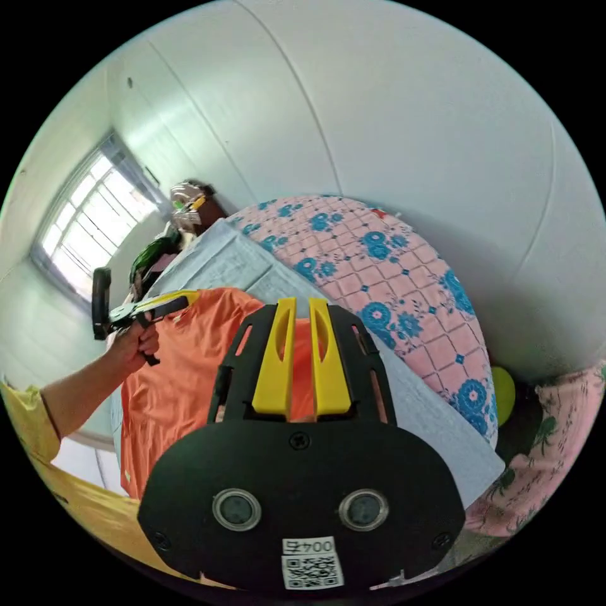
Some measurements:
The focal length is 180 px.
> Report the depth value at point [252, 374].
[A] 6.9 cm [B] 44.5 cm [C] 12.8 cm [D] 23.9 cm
A
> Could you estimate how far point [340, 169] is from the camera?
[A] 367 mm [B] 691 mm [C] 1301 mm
A
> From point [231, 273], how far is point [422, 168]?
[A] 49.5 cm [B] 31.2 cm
A
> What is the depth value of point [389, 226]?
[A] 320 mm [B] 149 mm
A
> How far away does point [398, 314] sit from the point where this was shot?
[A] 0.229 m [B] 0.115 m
A
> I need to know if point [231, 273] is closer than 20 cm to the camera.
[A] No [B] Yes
A
